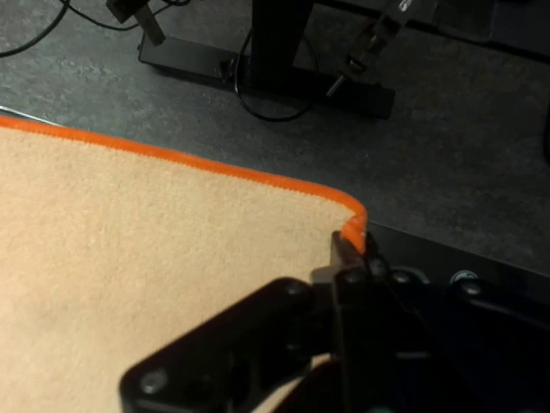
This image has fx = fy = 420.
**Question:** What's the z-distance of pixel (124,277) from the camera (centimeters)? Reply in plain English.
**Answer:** Measured from the camera, pixel (124,277) is 19.5 centimeters away.

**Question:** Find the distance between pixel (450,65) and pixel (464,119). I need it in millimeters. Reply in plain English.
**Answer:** Straight-line distance, pixel (450,65) to pixel (464,119): 147 millimeters.

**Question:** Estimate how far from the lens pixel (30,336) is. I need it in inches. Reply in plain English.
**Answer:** The camera sees pixel (30,336) at a depth of 7.7 inches.

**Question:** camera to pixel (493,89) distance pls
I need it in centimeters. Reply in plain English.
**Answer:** The z-distance from the camera to pixel (493,89) is 112.7 centimeters.

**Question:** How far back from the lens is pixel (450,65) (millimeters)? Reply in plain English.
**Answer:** The z-distance from the camera to pixel (450,65) is 1117 millimeters.

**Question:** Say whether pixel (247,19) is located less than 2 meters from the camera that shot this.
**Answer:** yes

